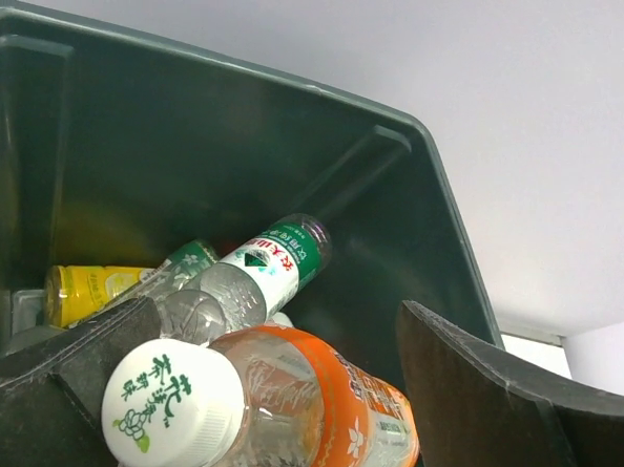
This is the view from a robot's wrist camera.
Horizontal move in the image needed to bring the dark green bin at (x=127, y=144) to the bottle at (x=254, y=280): right.
In the photo, the dark green bin at (x=127, y=144) appears, relative to the green label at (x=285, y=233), more to the left.
For the dark green bin at (x=127, y=144) versus the green label in the camera frame, the vertical direction is up.
The answer for where the dark green bin at (x=127, y=144) is vertically in the image relative to the bottle is up.
